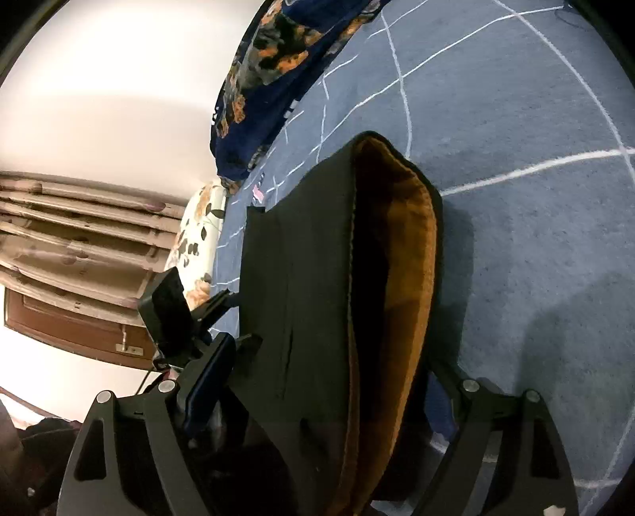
Work out how far the point at [368, 77] is from the camera's viewpoint.
196 millimetres

Check which of the point at [243, 163] and the point at [400, 145] is farther from the camera.
the point at [243, 163]

Depth comparison between the point at [503, 317] and the point at [270, 160]: which is farther?
the point at [270, 160]

